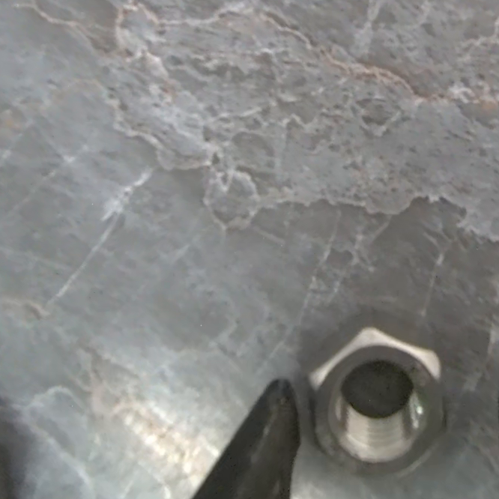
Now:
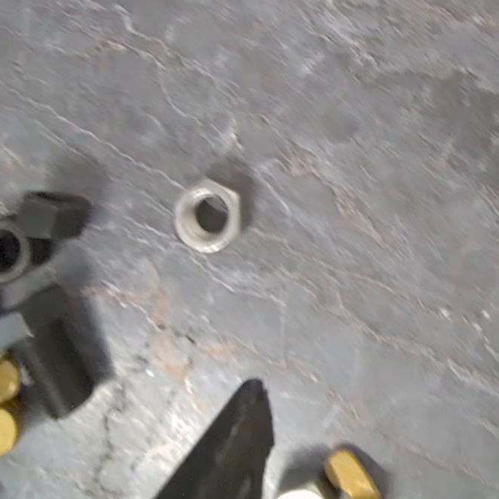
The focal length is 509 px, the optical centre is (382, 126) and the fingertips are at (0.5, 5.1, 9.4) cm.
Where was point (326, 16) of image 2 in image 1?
[151, 94]
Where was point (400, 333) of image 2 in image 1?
out of view
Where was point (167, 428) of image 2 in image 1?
out of view
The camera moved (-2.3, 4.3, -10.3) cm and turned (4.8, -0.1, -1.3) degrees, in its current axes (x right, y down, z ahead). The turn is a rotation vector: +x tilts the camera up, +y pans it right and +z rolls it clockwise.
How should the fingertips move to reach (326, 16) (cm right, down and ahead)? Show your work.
Same point in image 1: (151, 94)
Lens distortion: small
Corrected for the turn = (151, 94) rotated by (-4.8, 0.1, 1.3) degrees = (153, 131)
Parallax in x = 153 - 326 = -173 px
Pixels from centre = 153 - 382 = -229 px
Depth = (focal length * move right - pixels from centre * move ahead) / parallax = (509 * (-2.3) - (-229) * (-10.3)) / (-173) = (-1170.7 - 2358.7) / (-173) = -3529.4 / (-173) = 20.4 cm
Right of the camera: about -2.3 cm
Down from the camera: about -4.1 cm
From the fingertips = (right, down, depth) - fingertips = (-2.3, -4.1, 20.4) - (0.5, 5.1, 9.4) = (-2.8, -9.2, 11.0) cm
Between the fingers? no
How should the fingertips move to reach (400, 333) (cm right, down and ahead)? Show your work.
Same point in image 1: out of view, so can't triangulate
Depth: about 19.5 cm
Right of the camera: about 0.7 cm
Down from the camera: about 7.4 cm
From the fingertips = (right, down, depth) - fingertips = (0.7, 7.4, 19.5) - (0.5, 5.1, 9.4) = (0.2, 2.3, 10.1) cm
Between the fingers? no
